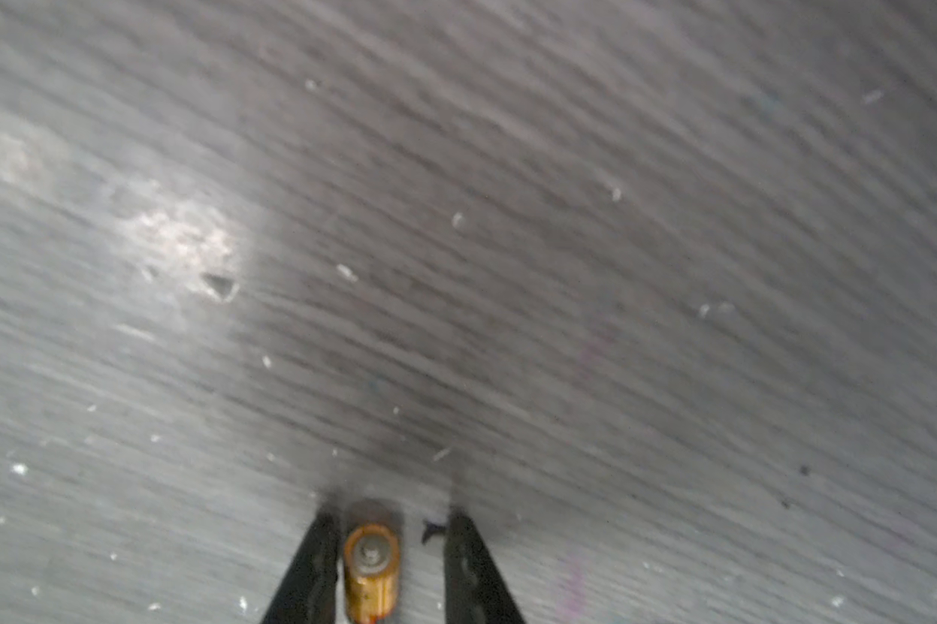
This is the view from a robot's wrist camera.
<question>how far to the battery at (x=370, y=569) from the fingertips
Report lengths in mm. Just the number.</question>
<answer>5</answer>
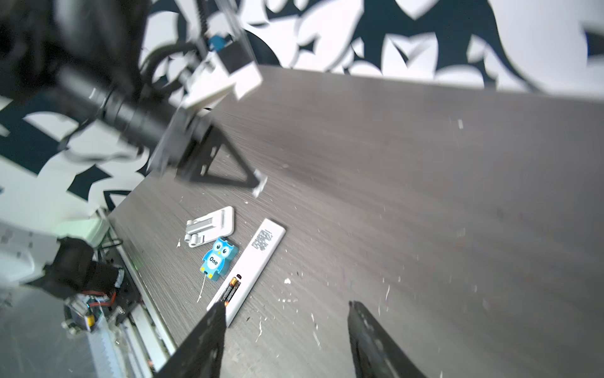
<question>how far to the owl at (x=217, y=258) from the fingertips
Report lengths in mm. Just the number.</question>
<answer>349</answer>
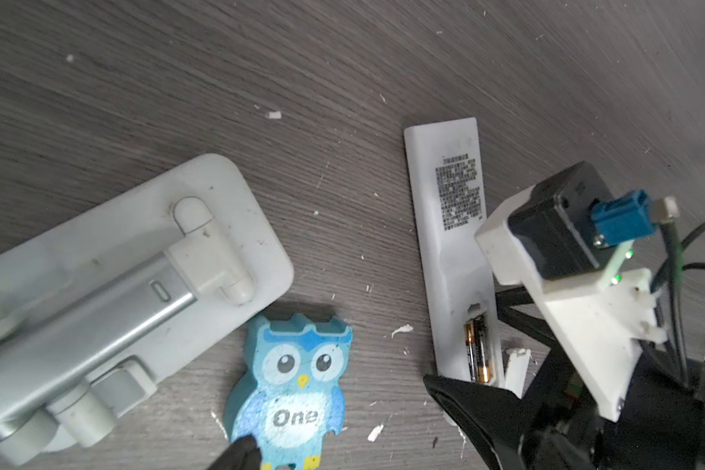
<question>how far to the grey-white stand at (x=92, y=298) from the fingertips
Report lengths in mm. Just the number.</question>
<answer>112</answer>
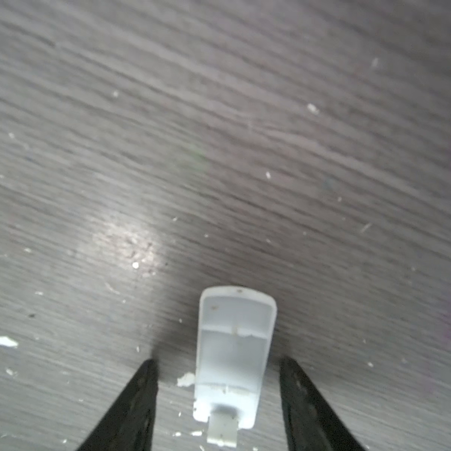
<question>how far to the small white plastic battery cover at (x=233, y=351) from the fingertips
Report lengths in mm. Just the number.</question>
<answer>14</answer>
